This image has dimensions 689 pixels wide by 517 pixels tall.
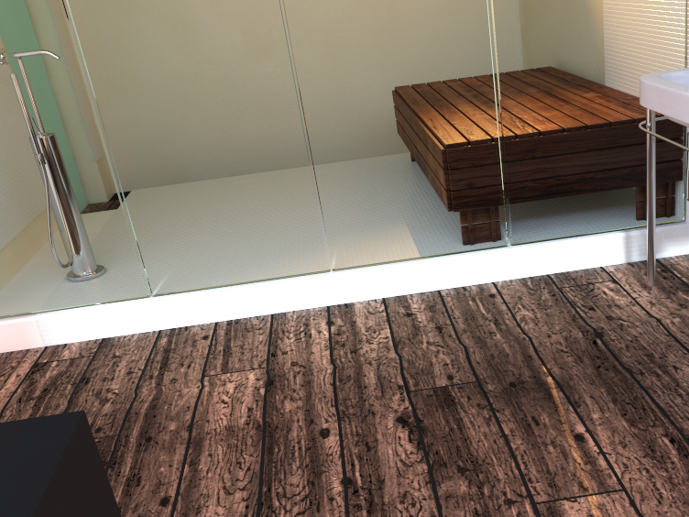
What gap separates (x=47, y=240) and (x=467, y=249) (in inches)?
60.3

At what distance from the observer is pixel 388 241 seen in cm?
303

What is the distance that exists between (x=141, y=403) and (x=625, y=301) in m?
1.65

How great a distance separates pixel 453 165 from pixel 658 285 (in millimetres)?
847

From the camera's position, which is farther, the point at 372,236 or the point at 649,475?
the point at 372,236

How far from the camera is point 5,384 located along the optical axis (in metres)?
2.83

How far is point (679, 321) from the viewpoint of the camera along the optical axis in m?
2.57

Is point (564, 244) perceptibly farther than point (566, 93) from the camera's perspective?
Yes

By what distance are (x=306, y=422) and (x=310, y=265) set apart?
0.86m

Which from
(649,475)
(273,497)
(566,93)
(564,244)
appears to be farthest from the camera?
(564,244)

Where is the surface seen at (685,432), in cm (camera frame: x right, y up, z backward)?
(86, -44, -200)

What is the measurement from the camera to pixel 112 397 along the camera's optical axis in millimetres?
2630

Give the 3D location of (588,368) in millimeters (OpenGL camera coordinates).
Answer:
(724, -325, -2371)

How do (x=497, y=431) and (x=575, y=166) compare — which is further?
(x=575, y=166)

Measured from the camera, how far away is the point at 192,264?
119 inches

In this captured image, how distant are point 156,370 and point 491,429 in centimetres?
120

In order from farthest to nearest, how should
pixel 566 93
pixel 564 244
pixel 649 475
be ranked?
pixel 564 244 > pixel 566 93 > pixel 649 475

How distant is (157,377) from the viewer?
272cm

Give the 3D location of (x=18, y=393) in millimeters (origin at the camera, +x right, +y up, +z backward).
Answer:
(-1081, -450, -2749)

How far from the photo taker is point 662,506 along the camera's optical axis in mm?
1765

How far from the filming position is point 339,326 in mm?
2896

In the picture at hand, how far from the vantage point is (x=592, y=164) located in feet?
9.70

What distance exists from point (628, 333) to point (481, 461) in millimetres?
812
